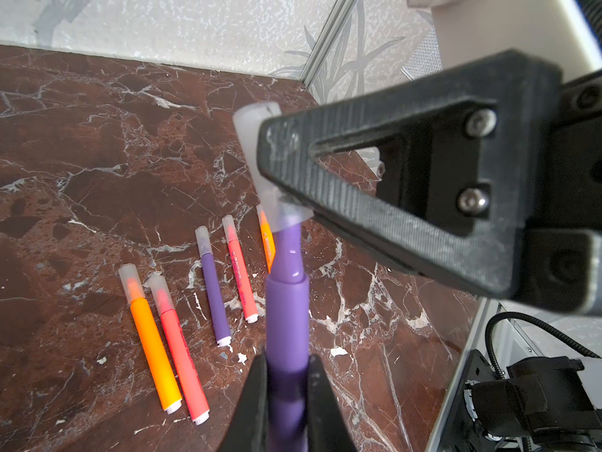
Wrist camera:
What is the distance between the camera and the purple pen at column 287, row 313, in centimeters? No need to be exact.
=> About 8 cm from the camera.
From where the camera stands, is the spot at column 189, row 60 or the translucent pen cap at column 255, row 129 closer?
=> Pretty sure it's the translucent pen cap at column 255, row 129.
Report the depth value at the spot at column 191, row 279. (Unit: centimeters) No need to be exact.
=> About 29 cm from the camera.
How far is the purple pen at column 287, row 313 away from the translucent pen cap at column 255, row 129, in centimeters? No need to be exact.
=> Looks like 5 cm.
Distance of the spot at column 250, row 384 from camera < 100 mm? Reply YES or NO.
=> YES
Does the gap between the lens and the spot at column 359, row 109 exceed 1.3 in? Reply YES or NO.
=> YES
